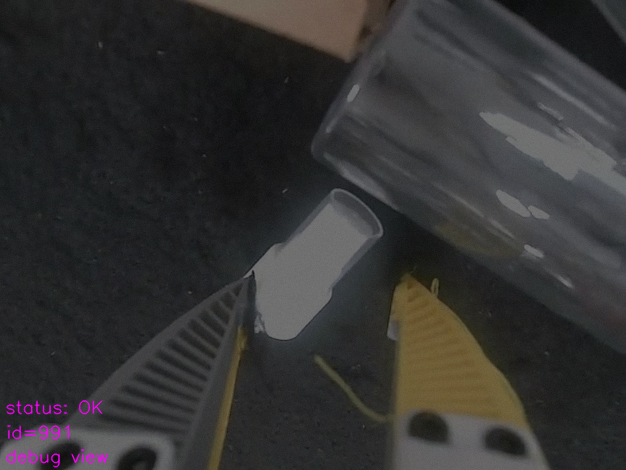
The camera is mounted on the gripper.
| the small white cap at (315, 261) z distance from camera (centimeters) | 12 |
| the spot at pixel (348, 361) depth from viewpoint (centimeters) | 15 |
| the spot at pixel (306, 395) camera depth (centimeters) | 16 |
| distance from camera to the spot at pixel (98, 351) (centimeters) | 18 |
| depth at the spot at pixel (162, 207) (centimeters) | 15 |
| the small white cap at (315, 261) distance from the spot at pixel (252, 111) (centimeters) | 5 |
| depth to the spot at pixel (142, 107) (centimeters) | 14 |
